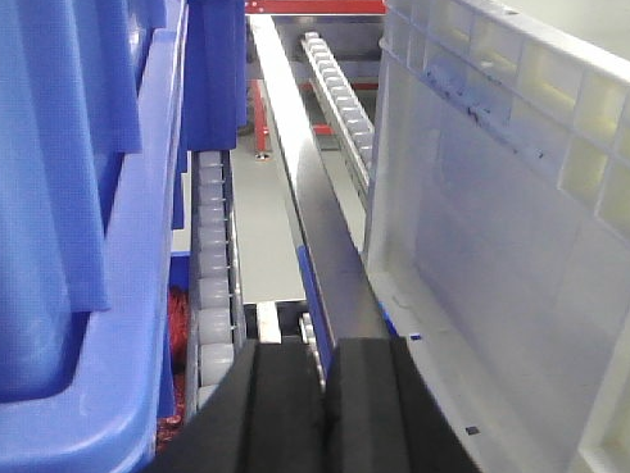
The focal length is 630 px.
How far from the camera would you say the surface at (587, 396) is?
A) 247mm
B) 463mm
A
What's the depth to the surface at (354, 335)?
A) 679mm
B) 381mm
B
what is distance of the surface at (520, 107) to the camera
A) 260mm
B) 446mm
A
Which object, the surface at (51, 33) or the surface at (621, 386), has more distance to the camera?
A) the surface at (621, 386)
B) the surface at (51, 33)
A
